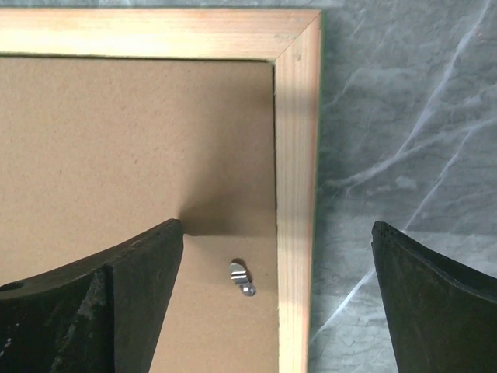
Q1. Where in the image do you see a clip, and how far from the camera (in millimetres)?
A1. (241, 277), 163 millimetres

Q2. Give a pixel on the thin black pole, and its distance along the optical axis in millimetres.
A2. No thin black pole in view, so I can't say.

